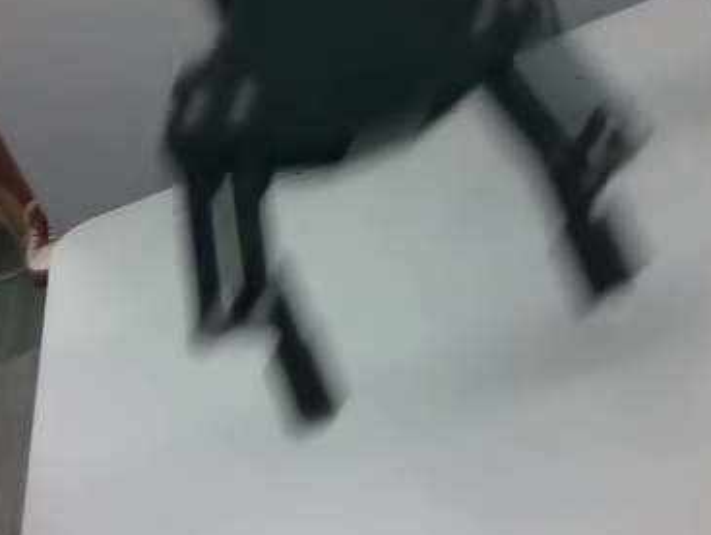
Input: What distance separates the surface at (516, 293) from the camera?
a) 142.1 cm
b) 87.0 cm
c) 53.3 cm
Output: c
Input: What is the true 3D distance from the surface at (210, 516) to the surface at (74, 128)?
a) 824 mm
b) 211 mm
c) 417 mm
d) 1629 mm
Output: c
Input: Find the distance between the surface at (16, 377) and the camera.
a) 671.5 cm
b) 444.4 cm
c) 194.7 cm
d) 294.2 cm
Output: c
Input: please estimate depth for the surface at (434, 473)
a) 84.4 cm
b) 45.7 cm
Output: b
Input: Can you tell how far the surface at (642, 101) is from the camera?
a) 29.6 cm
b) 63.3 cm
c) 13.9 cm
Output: b
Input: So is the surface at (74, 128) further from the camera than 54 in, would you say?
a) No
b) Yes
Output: a
